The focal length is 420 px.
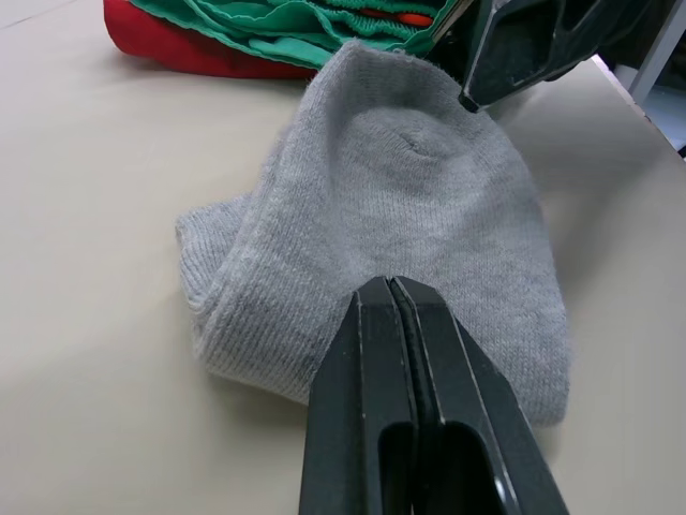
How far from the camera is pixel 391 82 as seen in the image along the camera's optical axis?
13.7 centimetres

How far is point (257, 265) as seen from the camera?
0.084m

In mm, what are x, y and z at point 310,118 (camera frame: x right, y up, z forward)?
(-9, 37, 112)

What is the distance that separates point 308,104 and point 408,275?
0.054 m

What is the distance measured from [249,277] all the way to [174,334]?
29 millimetres

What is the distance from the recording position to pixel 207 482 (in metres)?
0.082

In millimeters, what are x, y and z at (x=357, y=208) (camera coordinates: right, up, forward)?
(4, 14, 120)

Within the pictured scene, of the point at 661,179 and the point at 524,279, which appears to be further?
the point at 661,179

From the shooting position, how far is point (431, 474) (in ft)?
0.196

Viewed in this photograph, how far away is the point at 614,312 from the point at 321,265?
8.6 cm

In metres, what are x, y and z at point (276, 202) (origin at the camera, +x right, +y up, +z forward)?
(-0.015, 0.012, 0.093)

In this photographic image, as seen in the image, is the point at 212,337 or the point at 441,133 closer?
the point at 212,337

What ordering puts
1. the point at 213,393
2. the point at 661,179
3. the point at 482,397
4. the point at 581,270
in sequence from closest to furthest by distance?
the point at 482,397, the point at 213,393, the point at 581,270, the point at 661,179

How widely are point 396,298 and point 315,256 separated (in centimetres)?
2.2

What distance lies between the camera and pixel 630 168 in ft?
0.607

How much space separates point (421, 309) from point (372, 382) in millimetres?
18

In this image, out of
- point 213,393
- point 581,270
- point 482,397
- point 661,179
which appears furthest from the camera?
point 661,179

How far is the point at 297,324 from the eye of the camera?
8.3 centimetres

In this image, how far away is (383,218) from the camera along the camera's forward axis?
0.119 meters

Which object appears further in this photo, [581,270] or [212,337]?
[581,270]

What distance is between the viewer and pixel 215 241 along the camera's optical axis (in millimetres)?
103

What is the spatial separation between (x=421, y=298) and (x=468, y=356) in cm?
1.4

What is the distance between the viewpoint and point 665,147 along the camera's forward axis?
201mm
